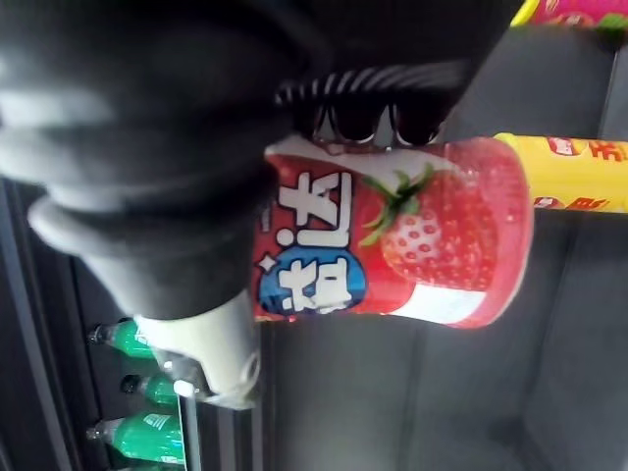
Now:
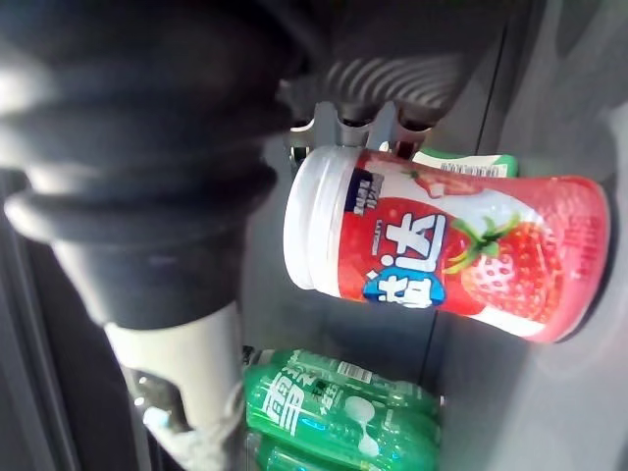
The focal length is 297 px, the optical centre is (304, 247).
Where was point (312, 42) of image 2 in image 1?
on the gripper
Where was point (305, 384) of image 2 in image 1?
hidden
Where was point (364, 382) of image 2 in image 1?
hidden
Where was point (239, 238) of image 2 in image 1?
on the gripper
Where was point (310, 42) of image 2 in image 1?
on the gripper
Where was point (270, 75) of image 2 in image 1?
on the gripper
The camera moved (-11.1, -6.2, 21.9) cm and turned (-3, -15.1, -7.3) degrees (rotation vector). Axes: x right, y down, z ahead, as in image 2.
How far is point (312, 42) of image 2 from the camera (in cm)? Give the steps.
In image 1: it moves with the camera, so can't triangulate
Estimated depth ~ 5.5 cm
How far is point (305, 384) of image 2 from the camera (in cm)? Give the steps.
In image 1: hidden, so can't triangulate
Estimated depth ~ 30.2 cm
